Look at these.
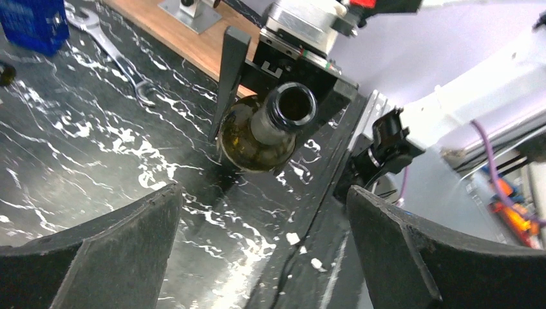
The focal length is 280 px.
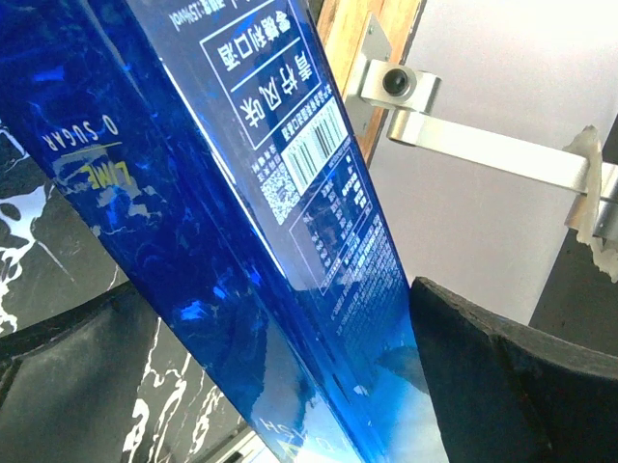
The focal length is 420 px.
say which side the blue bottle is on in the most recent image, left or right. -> left
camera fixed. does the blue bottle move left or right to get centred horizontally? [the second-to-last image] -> right
